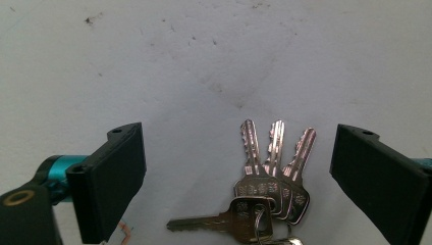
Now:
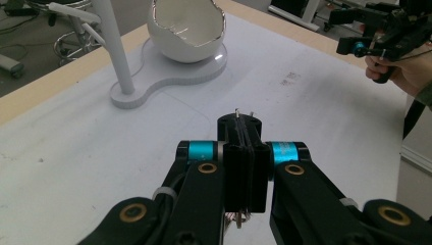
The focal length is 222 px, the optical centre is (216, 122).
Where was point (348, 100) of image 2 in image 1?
out of view
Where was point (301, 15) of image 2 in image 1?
out of view
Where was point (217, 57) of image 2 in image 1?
out of view
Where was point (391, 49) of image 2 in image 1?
out of view
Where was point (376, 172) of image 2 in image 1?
out of view
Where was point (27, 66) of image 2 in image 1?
out of view
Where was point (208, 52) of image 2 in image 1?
out of view
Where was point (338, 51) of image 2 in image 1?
moved
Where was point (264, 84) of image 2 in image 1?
out of view
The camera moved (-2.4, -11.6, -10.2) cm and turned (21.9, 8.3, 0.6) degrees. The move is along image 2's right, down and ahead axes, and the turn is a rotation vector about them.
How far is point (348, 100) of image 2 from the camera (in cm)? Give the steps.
In image 1: out of view, so can't triangulate
Depth ≈ 41.2 cm
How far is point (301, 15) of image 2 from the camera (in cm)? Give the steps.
In image 1: out of view, so can't triangulate
Depth ≈ 189.0 cm
